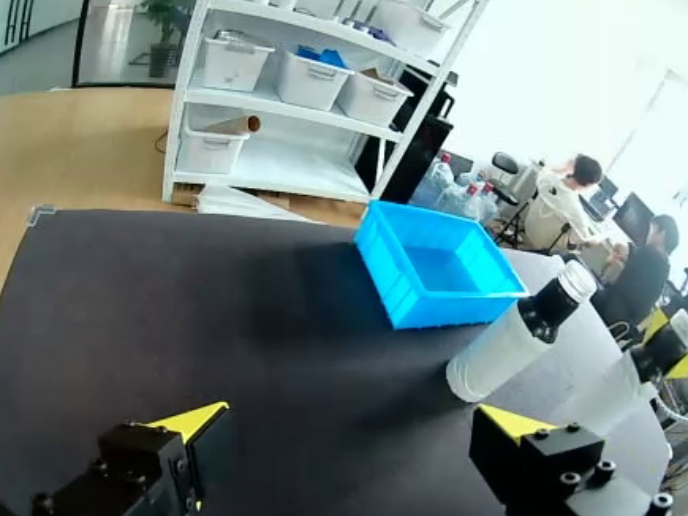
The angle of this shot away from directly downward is 53°.
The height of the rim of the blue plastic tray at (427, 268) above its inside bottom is 67 millimeters.
